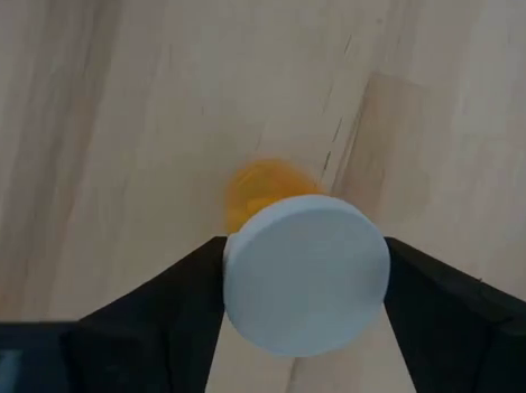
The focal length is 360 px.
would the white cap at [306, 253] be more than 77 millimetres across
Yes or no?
No
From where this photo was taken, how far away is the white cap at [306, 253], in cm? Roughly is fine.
Roughly 9 centimetres from the viewpoint.
